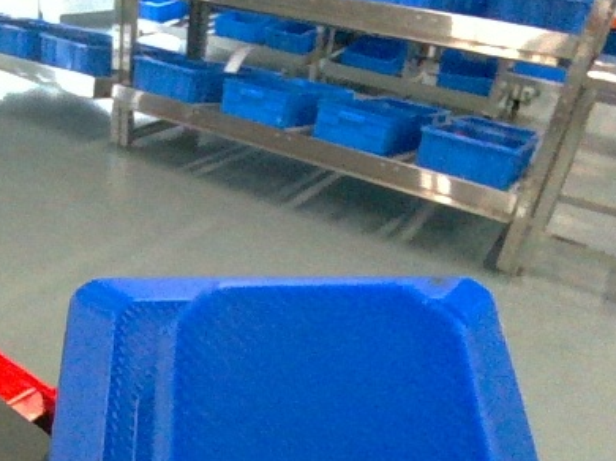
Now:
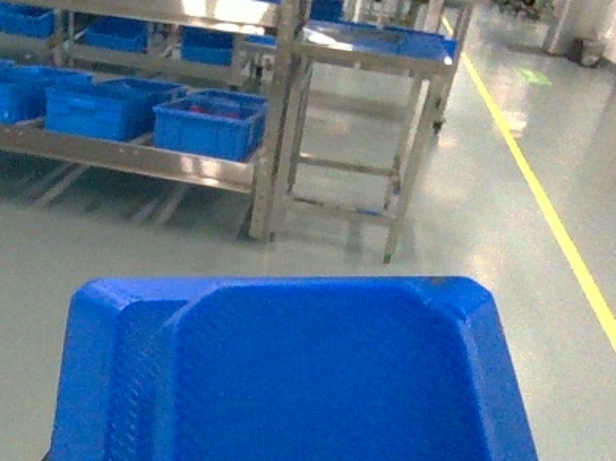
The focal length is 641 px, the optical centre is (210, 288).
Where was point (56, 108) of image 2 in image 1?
[325, 118]
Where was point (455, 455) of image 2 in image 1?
on the gripper
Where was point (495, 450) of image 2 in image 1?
on the gripper
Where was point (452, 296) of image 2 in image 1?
on the gripper
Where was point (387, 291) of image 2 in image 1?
on the gripper
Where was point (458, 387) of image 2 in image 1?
on the gripper
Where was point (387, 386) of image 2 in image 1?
on the gripper
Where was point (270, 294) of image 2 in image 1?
on the gripper
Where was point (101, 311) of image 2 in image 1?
on the gripper
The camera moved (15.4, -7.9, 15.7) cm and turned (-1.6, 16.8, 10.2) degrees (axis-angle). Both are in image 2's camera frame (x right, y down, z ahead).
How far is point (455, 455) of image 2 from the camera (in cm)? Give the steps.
Same point in image 1: it moves with the camera, so can't triangulate
Depth ≈ 6.2 cm
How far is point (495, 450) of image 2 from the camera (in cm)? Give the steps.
Same point in image 1: it moves with the camera, so can't triangulate
Depth ≈ 6.2 cm
